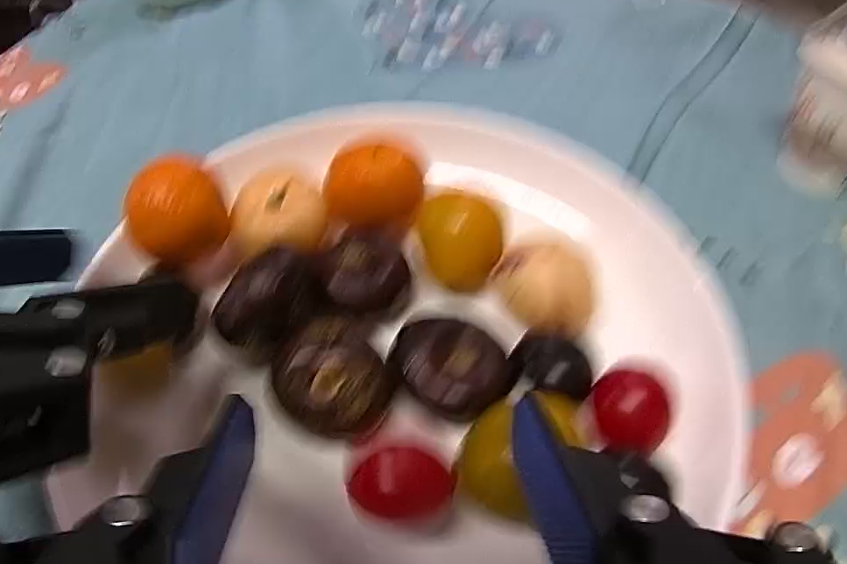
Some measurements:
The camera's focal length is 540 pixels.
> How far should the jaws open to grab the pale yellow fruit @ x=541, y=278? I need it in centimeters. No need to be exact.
4cm
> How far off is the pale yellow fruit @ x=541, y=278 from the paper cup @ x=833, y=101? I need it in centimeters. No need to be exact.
23cm
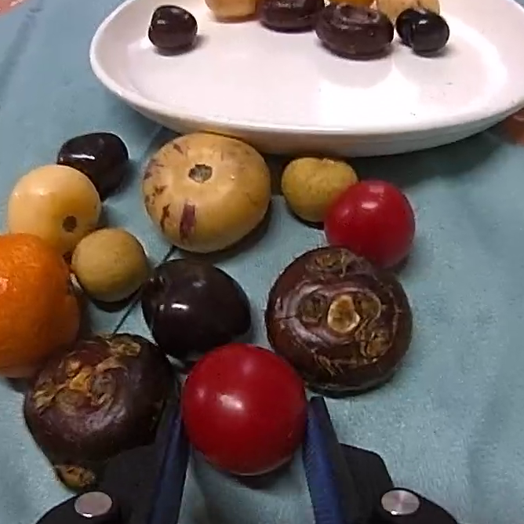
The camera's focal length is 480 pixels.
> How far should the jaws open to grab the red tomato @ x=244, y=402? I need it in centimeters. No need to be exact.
3cm
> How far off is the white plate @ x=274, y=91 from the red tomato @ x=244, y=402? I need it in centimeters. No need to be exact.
18cm
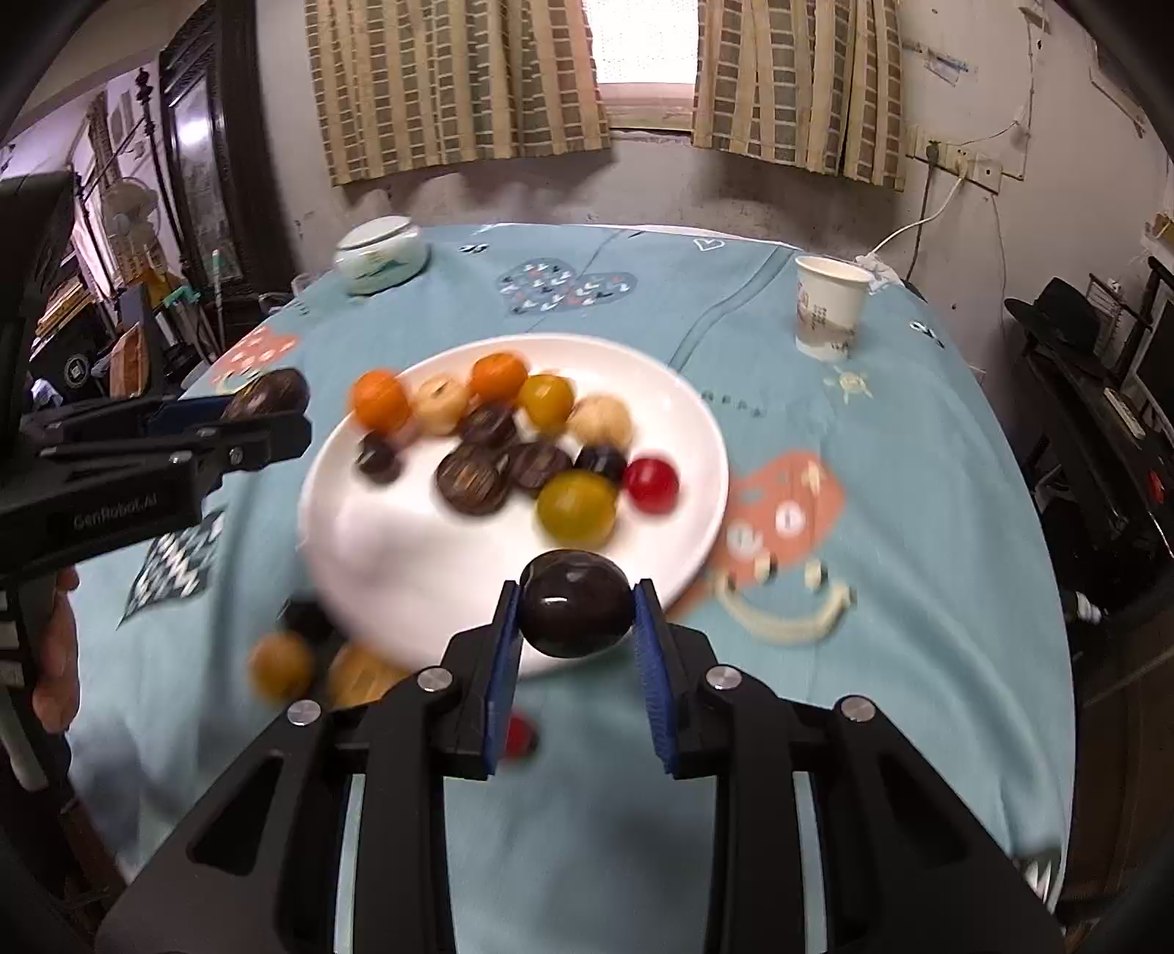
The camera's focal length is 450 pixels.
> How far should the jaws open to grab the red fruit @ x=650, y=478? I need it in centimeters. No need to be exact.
3cm
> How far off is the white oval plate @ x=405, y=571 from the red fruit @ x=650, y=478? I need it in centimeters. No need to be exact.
14cm
